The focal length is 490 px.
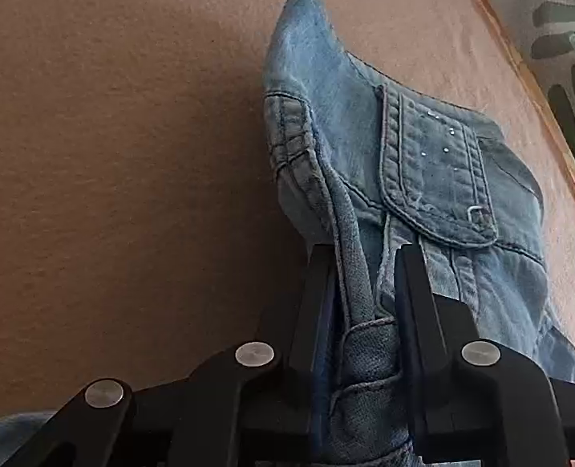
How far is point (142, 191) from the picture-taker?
16.7cm

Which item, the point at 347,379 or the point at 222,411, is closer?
the point at 222,411

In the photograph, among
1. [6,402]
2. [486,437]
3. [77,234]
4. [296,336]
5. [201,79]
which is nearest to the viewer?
[486,437]

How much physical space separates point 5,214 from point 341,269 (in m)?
0.102

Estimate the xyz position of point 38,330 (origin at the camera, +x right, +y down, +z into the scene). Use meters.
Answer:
(-0.074, 0.032, 0.133)

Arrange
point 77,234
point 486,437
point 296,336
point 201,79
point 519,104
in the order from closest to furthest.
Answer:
1. point 486,437
2. point 296,336
3. point 77,234
4. point 201,79
5. point 519,104

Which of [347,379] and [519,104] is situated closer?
[347,379]

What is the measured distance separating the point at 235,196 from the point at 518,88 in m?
0.351

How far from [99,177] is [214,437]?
0.115 metres

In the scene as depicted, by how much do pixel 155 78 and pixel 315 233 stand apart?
0.329 feet

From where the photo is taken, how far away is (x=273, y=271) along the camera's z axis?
0.190m

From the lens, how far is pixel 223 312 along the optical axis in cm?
17.1

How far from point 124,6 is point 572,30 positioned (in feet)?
1.561

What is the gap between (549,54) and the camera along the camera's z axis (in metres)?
0.464

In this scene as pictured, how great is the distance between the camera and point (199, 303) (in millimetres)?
167

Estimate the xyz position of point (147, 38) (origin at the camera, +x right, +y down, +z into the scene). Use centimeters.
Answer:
(-5.9, -7.6, 18.5)

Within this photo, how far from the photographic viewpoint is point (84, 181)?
0.155m

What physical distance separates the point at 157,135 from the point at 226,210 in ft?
0.124

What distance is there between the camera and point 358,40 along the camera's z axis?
0.275m

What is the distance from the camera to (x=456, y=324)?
92mm

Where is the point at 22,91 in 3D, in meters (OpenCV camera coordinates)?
(-0.092, -0.043, 0.148)

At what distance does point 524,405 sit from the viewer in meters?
0.064

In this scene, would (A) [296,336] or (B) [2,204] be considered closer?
(A) [296,336]
